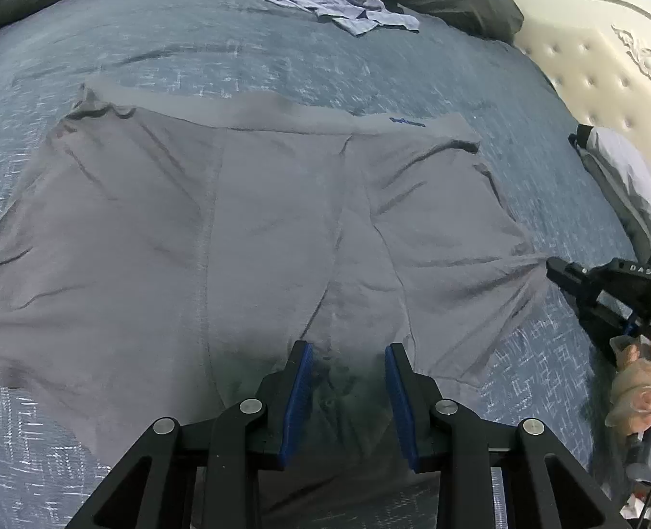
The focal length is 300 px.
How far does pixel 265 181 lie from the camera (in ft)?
0.525

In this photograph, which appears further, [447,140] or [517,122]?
[517,122]

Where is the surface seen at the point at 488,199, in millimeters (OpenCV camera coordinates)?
(139, -57, 222)

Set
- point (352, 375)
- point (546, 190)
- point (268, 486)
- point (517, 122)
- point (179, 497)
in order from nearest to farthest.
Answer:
point (179, 497) → point (268, 486) → point (352, 375) → point (546, 190) → point (517, 122)

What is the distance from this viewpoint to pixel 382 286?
15.5 centimetres

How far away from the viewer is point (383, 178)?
7.57 inches

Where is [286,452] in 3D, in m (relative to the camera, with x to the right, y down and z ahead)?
(-0.011, 0.048, 0.065)

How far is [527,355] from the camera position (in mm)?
163

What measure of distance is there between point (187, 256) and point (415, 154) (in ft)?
0.578

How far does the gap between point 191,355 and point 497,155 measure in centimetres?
35.0

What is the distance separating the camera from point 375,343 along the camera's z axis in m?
0.139

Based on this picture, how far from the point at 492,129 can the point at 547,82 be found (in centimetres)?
81.0

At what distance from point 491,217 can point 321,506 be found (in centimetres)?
23.1

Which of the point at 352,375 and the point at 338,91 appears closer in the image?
the point at 352,375

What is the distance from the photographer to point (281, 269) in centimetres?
14.1

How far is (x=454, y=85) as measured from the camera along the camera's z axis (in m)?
0.348

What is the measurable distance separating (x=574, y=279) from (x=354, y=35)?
0.428 m

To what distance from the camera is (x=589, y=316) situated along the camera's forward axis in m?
0.197

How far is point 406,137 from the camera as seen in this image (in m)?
0.214

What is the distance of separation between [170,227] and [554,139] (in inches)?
25.70

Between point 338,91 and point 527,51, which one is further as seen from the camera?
point 527,51

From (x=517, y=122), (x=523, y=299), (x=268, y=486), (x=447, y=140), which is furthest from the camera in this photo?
(x=517, y=122)

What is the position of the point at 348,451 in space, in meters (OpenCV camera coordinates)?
(0.009, 0.081, 0.110)
